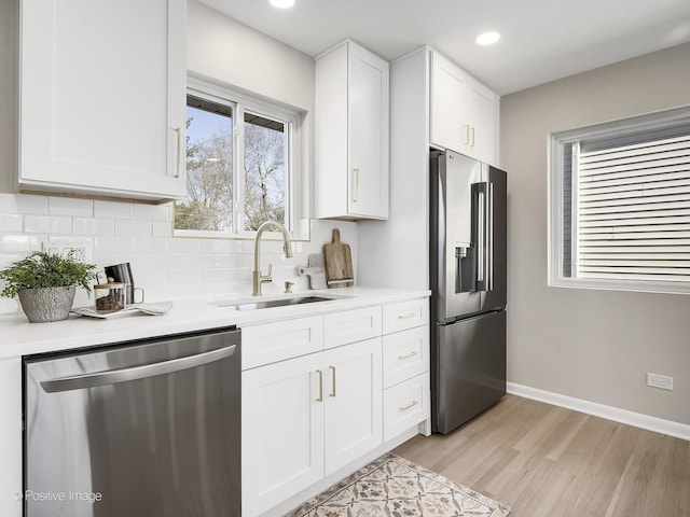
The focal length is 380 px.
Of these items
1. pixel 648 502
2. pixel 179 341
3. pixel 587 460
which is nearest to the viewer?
pixel 179 341

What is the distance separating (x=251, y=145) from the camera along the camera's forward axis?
243 cm

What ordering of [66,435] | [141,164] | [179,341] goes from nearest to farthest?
[66,435] < [179,341] < [141,164]

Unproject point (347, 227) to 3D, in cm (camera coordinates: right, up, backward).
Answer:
(2, 23, -283)

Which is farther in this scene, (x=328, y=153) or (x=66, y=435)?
(x=328, y=153)

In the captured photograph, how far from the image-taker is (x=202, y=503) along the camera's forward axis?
135 centimetres

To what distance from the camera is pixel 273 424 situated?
1596 millimetres

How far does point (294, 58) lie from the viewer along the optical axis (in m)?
2.48

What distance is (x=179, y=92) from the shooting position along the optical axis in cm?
160

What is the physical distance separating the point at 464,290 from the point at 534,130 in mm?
1500

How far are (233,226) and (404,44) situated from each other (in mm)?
1589

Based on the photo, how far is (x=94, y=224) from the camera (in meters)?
1.69

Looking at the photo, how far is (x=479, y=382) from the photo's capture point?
8.84 feet

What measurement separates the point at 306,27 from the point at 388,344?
1.90 m

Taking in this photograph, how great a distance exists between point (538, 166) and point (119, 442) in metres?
3.17

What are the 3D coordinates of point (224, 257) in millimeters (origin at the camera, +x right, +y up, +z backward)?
(-679, 3, -2156)

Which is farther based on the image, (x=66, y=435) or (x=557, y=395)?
(x=557, y=395)

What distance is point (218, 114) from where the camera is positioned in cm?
227

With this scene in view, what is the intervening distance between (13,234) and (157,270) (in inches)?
22.2

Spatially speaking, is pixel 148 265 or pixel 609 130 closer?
pixel 148 265

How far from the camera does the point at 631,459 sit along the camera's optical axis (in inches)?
85.6

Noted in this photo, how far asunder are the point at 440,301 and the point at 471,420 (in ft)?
3.07

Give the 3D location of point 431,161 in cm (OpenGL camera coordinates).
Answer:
(56, 63, -248)
